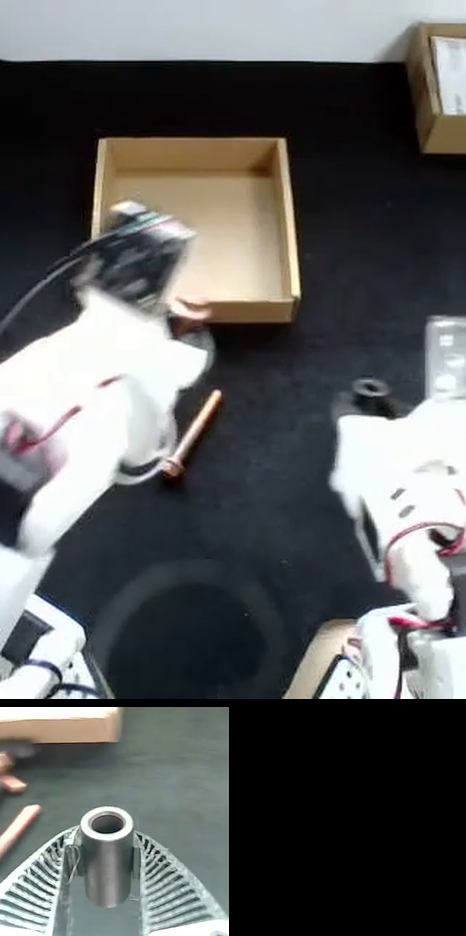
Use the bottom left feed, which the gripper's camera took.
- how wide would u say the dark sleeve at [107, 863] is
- 0.019 m
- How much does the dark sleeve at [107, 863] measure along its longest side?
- around 0.042 m
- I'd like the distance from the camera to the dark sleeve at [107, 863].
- I'd say 0.115 m.
